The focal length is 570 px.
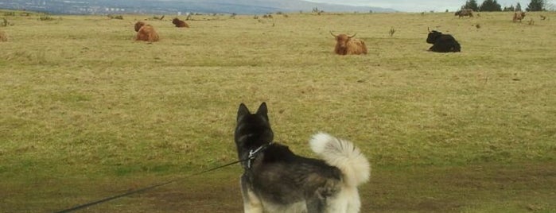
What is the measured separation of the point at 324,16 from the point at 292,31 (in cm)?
2481

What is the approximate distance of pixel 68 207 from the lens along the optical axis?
797 centimetres

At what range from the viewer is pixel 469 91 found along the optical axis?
55.0 ft

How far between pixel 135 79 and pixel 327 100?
6578mm

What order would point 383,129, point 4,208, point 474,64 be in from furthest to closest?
point 474,64 → point 383,129 → point 4,208

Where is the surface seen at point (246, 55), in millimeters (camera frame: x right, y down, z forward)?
(-1413, -2278, 25250)

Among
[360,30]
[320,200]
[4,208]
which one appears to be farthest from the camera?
[360,30]

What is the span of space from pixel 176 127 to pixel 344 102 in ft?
15.5

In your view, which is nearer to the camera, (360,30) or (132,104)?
(132,104)

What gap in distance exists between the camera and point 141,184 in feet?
30.2

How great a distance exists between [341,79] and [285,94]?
3286mm

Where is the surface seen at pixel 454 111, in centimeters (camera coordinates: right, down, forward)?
(440, 13, 1418)

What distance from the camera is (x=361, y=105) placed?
14.7m

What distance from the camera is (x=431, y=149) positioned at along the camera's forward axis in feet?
37.0

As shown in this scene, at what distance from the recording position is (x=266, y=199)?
5.67 meters

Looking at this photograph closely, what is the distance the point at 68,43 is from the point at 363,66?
49.9ft

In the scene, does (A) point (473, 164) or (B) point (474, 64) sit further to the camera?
(B) point (474, 64)

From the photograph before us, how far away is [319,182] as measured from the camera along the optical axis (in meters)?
5.25

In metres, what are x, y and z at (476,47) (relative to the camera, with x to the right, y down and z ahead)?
(10.76, -3.21, 30.78)

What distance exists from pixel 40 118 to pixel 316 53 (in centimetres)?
1592

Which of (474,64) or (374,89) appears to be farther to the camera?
(474,64)

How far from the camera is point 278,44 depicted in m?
30.7

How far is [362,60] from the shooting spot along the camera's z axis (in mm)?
24234
